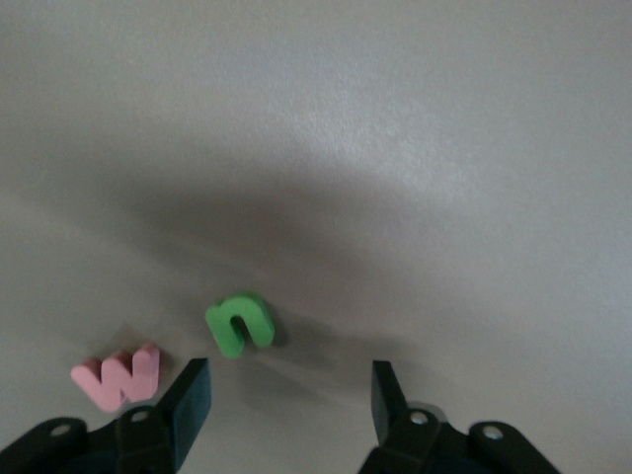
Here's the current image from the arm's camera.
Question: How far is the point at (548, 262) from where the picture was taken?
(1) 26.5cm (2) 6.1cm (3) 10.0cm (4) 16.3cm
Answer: 4

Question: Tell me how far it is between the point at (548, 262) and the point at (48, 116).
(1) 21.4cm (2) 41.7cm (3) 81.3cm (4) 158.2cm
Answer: 1

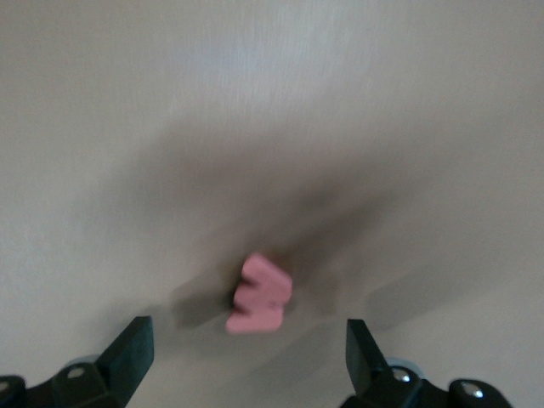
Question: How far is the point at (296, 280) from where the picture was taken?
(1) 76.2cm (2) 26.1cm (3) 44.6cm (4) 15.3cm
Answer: 4

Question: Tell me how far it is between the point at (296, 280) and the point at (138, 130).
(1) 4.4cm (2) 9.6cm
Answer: 2

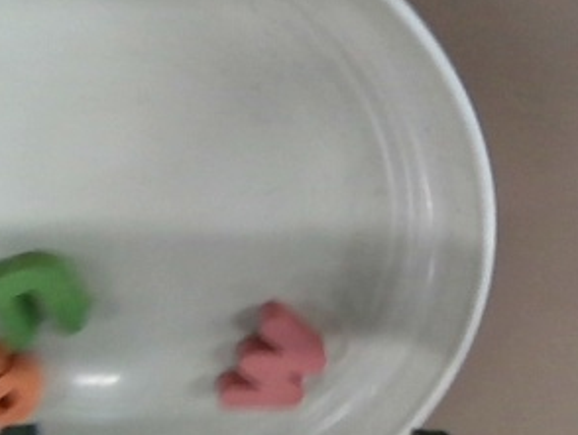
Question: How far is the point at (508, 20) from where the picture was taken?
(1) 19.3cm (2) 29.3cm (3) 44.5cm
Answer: 1

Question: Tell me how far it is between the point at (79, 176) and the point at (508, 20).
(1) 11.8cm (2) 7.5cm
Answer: 1

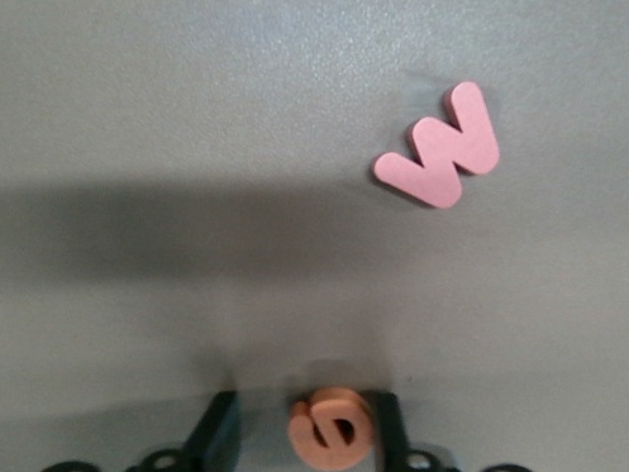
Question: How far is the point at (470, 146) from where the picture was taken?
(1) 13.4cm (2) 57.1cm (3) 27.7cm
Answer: 1

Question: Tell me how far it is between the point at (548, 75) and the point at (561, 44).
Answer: 0.9cm

